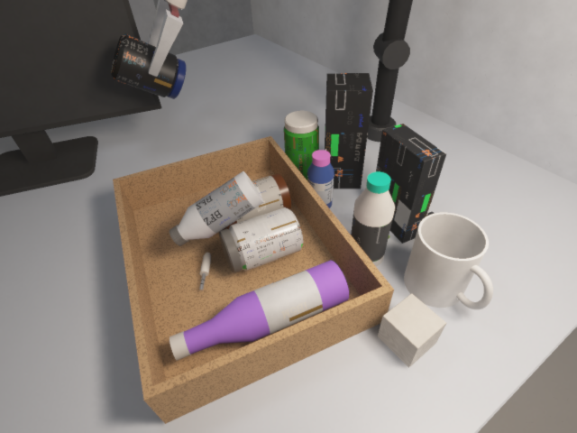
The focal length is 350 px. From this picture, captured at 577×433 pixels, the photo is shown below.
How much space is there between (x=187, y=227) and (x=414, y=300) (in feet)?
1.062

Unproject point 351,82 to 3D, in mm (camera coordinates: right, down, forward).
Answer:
(101, -216, 573)

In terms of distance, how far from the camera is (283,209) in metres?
0.547

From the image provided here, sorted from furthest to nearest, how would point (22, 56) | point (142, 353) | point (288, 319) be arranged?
1. point (22, 56)
2. point (288, 319)
3. point (142, 353)

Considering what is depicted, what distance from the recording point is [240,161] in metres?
0.697

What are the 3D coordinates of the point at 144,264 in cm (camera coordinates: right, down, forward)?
(-23.2, 7.8, 57.2)

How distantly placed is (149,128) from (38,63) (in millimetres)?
268

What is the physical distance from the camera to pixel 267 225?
522mm

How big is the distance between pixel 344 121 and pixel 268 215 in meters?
0.206

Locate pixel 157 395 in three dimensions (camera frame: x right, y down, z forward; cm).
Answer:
(-13.3, 18.1, 35.8)

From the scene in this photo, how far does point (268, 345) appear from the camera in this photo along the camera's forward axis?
39.0 centimetres

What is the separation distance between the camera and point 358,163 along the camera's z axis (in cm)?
64.7

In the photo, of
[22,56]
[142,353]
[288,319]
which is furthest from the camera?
[22,56]

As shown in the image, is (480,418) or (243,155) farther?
(243,155)

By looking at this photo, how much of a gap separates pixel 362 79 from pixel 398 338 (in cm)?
40.0

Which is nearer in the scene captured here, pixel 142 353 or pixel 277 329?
pixel 142 353

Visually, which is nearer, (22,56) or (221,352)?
(221,352)

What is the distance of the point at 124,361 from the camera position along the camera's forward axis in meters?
0.461

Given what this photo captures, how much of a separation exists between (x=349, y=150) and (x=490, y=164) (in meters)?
0.322

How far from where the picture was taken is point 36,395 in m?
0.435

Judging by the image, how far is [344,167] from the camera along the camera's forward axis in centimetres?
65.4

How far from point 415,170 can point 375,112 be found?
0.326 meters

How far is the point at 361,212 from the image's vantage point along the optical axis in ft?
1.590
